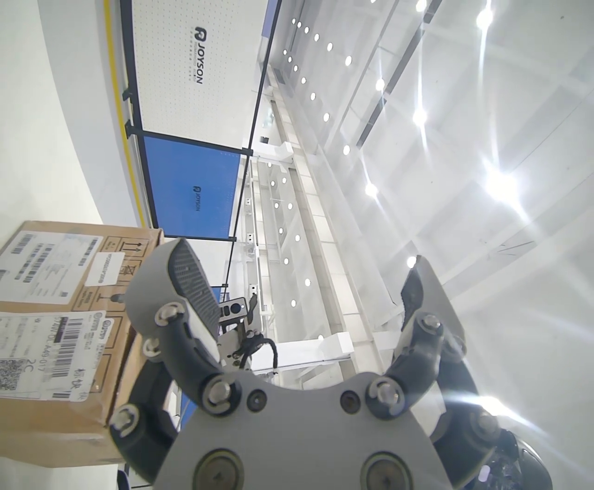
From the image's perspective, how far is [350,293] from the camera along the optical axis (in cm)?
608.9

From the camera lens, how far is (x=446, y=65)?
161.32 inches

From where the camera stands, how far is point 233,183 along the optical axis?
2.657 metres

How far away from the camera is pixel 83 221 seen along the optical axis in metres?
0.391

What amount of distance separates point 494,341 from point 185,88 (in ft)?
18.095

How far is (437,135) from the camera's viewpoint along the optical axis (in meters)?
4.428

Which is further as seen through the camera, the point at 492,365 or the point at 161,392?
the point at 492,365

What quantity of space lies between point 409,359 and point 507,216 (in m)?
4.854

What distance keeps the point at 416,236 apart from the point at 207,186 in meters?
4.366

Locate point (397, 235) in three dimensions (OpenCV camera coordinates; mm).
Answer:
(2239, -223, 5243)

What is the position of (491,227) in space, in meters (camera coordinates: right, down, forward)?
(3.278, -0.309, 3.735)

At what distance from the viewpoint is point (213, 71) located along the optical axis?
5.851 ft

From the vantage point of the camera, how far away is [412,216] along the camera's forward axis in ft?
16.409

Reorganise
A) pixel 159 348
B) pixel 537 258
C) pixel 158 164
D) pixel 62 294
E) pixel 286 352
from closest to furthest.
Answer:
1. pixel 159 348
2. pixel 62 294
3. pixel 158 164
4. pixel 537 258
5. pixel 286 352

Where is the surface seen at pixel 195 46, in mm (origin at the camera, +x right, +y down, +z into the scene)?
(-846, -1547, 1625)

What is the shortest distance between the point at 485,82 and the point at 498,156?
135.0 cm

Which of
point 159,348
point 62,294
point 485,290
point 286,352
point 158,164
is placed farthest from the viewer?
point 286,352

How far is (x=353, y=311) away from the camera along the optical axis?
19.180ft

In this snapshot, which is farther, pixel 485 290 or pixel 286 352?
pixel 286 352

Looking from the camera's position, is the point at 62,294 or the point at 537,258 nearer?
the point at 62,294

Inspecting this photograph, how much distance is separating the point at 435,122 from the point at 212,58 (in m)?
4.523

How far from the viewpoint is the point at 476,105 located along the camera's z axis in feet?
12.282

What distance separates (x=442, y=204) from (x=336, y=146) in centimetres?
393.6
